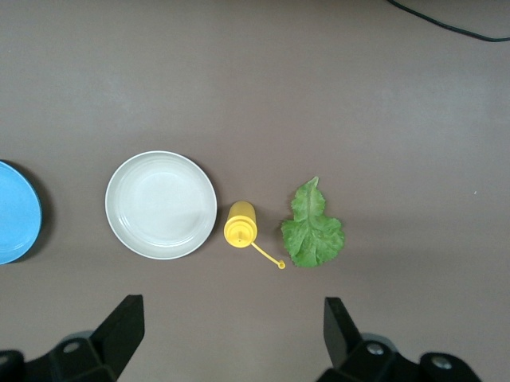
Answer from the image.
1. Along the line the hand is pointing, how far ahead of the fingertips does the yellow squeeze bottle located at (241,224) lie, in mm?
~271 mm
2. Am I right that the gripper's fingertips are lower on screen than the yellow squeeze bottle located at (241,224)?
Yep
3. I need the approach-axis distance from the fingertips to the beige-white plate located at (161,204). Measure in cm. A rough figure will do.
~41 cm
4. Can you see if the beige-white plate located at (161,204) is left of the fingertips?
Yep
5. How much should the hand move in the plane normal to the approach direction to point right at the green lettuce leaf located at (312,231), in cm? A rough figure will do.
Right by 12 cm; down by 6 cm
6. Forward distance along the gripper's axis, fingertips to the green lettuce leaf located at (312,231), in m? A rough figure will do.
~0.41 m
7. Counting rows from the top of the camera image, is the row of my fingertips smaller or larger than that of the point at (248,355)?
Smaller
